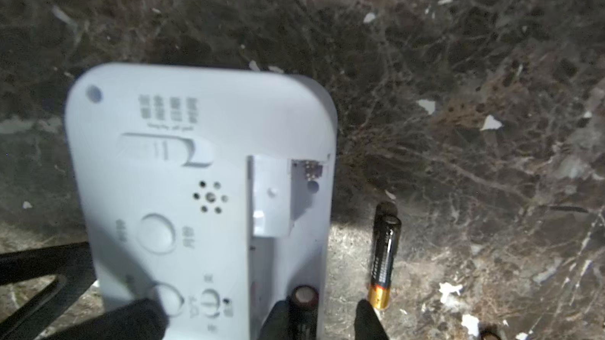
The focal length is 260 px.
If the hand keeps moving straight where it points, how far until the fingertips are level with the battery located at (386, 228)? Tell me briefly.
Roughly 29 millimeters.
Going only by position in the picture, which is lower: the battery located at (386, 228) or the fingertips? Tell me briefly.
In the picture, the fingertips appear lower than the battery located at (386, 228).
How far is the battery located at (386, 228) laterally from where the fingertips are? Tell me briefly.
29 millimeters right, roughly.
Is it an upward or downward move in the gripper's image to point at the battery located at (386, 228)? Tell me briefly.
Move up in the image.
